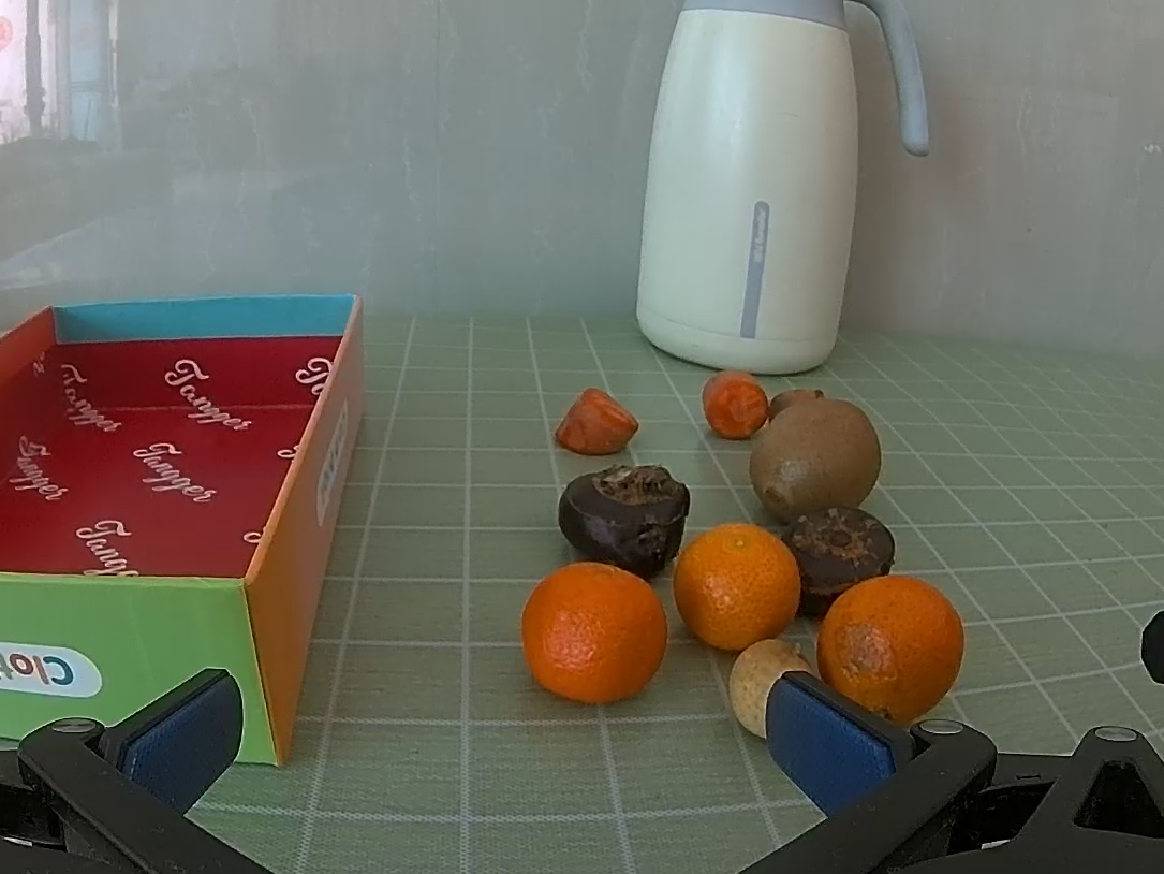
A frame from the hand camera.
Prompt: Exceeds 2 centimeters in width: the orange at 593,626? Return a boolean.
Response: true

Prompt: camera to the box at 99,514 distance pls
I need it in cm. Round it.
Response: 29 centimeters

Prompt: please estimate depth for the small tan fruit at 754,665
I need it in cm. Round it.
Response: 20 centimeters

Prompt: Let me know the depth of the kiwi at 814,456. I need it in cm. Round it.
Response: 28 centimeters

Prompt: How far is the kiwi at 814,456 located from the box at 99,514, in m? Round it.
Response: 0.27 meters

